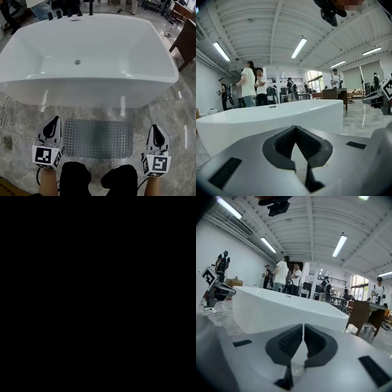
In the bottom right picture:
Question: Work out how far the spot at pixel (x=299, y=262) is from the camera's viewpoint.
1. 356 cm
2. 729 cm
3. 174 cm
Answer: 1. 356 cm

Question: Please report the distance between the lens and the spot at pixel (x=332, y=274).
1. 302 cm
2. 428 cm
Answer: 2. 428 cm

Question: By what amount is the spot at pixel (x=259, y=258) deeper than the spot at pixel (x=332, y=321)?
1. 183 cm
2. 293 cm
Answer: 2. 293 cm

